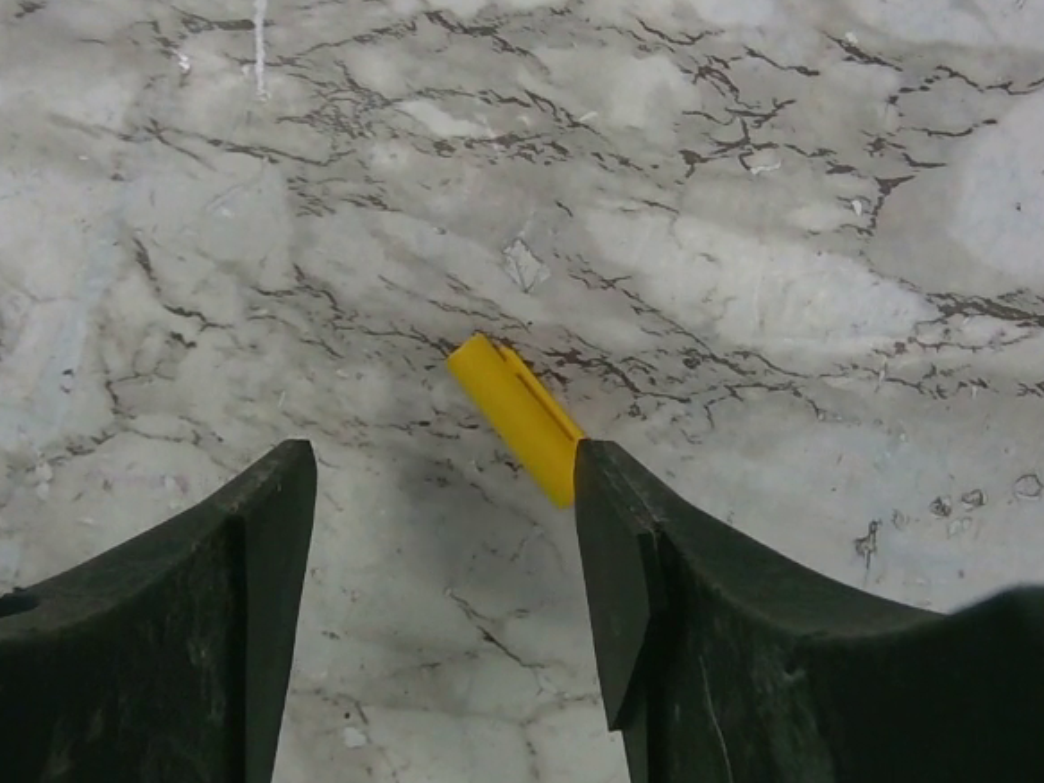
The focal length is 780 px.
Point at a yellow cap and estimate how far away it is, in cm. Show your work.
Position in the image: (530, 421)
Opposite edges: (501, 437), (550, 397)
Apparent size = sqrt((550 - 501)**2 + (437 - 397)**2) = 63 px
True size ~ 1.4 cm
Distance = focal length * true size / apparent size = 780 * 1.4 / 63 = 17.3 cm
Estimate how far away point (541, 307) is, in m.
0.175
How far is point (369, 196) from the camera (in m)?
0.177
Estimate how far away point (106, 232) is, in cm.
18.4
